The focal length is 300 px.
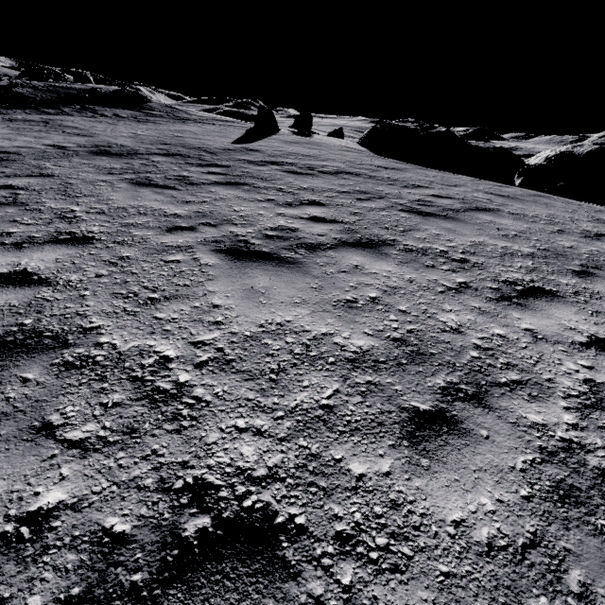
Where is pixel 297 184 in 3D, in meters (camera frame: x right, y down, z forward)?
(-0.13, -2.94, 7.56)

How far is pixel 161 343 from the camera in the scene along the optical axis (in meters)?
2.39

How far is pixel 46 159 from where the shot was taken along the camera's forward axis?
7852mm

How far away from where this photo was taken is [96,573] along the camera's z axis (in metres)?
1.22

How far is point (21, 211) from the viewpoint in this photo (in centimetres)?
462

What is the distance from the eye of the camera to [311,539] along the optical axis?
1.38 metres

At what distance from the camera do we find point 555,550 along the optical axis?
1.41 metres

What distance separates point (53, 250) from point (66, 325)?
1706 millimetres

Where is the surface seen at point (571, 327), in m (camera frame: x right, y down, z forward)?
(2.72, 0.25, 3.06)

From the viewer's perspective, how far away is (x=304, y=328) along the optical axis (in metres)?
2.69

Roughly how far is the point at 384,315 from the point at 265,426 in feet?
5.41

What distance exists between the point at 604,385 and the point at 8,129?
1782cm

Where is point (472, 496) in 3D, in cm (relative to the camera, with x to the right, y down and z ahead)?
(89, 102, 159)

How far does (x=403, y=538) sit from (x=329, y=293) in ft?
7.19

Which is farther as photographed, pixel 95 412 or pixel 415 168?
pixel 415 168

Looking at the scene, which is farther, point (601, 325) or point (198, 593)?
point (601, 325)

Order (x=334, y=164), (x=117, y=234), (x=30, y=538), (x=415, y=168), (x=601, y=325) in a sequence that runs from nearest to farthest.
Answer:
(x=30, y=538) < (x=601, y=325) < (x=117, y=234) < (x=334, y=164) < (x=415, y=168)

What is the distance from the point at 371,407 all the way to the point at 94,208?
537 cm

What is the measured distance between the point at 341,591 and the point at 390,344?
5.56 feet

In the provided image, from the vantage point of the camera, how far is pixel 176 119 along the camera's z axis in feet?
62.0

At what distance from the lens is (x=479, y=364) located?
2465 mm

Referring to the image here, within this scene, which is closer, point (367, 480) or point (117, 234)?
point (367, 480)

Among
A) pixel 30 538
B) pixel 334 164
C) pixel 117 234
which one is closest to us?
pixel 30 538
